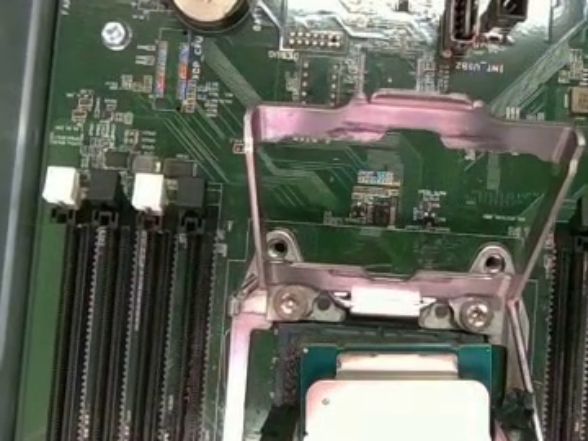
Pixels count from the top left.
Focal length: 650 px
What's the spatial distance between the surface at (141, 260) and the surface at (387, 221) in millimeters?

around 64 mm

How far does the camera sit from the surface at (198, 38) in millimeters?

around 171 mm

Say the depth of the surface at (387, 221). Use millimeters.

around 169 mm

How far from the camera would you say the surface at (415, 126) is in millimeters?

around 167 mm

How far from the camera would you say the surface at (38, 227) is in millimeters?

around 173 mm

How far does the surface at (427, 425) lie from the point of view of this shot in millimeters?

around 147 mm

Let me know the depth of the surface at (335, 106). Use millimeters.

around 167 mm

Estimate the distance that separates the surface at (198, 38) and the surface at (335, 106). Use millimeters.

around 41 mm

